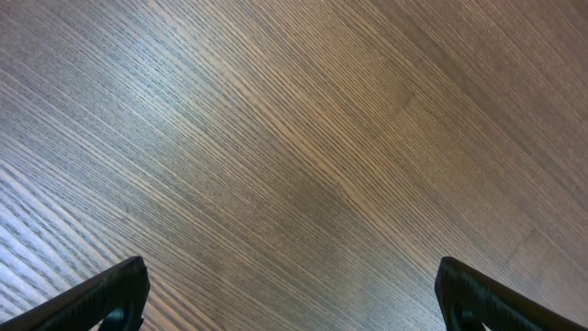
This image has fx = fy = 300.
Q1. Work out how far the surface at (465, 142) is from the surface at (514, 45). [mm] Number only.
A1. 101

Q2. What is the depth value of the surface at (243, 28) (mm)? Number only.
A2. 205

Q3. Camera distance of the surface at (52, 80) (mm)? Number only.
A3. 179

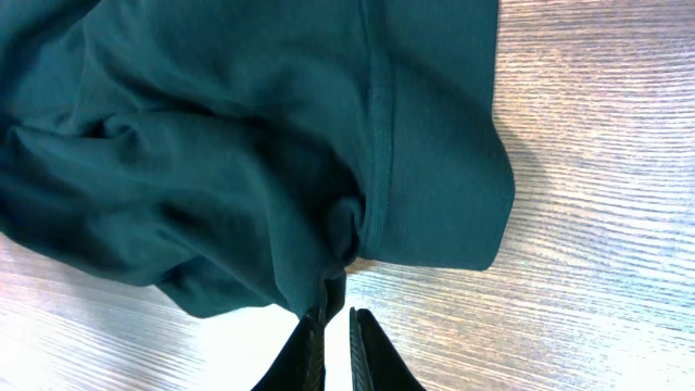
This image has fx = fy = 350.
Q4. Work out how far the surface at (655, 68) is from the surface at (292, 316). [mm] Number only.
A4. 234

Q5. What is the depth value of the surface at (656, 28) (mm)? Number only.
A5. 143

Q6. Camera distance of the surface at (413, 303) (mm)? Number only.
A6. 207

